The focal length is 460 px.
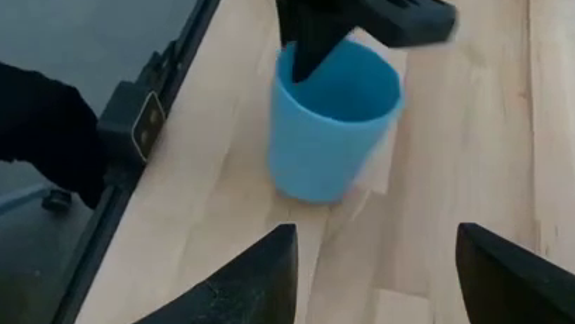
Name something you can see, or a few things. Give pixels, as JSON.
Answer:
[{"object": "blue mug", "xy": [331, 117]}]

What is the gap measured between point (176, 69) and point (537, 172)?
13.68 inches

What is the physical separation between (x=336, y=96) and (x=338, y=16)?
9.3 centimetres

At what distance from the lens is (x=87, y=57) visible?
1.446 meters

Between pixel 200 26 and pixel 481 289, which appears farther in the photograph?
pixel 200 26

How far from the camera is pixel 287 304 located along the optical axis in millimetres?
89

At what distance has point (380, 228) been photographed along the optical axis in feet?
1.202

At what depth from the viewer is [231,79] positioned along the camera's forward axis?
420 mm

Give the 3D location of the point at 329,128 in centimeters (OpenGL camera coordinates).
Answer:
(2.6, 2.0, -27.4)

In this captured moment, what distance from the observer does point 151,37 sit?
4.936 feet

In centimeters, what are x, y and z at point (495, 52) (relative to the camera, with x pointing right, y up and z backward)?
(22.8, 11.9, -47.3)

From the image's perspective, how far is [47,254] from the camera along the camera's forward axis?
3.750 ft

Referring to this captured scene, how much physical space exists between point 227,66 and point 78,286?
0.217 meters

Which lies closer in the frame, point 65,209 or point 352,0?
point 352,0

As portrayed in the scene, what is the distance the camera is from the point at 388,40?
0.226m

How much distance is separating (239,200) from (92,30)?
1338mm

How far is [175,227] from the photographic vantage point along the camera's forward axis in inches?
13.83
